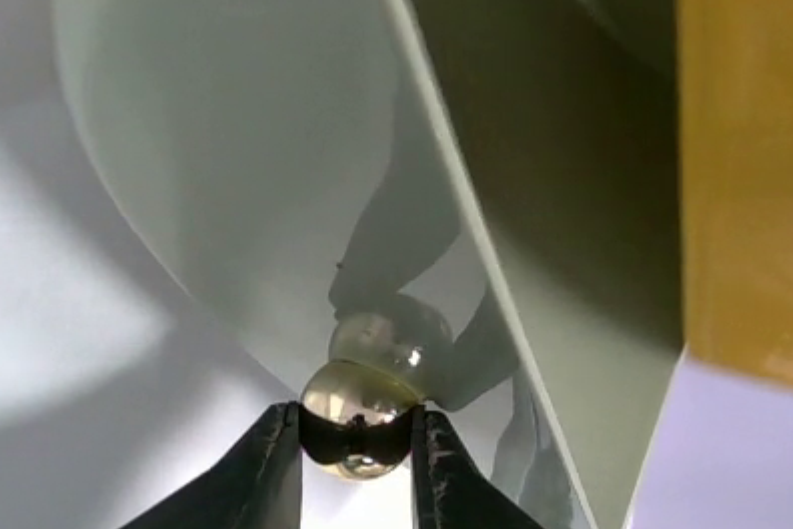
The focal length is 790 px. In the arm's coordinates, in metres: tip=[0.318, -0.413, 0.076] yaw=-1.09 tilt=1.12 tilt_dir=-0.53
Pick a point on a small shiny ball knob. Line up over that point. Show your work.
Small shiny ball knob: at (353, 395)
Spot straight below the gripper: (359, 424)
Gap right in the image ~ -0.004 m
Gap up in the image ~ 0.009 m
Image right, in the arm's axes = (cos(yaw), sin(yaw)) = (cos(-1.09), sin(-1.09)) = (0.462, -0.887)
Image up, in the arm's axes = (-sin(yaw), cos(yaw)) = (0.887, 0.462)
Move = gap right * image right + gap up * image up = -0.004 * (0.462, -0.887) + 0.009 * (0.887, 0.462) = (0.006, 0.008) m
Goal = tip + move = (0.318, -0.413) + (0.006, 0.008) = (0.324, -0.405) m
Length of the move = sqrt(0.006**2 + 0.008**2) = 0.010 m
Lined up to begin with (within 0.02 m)? 0.010 < 0.02, so yes
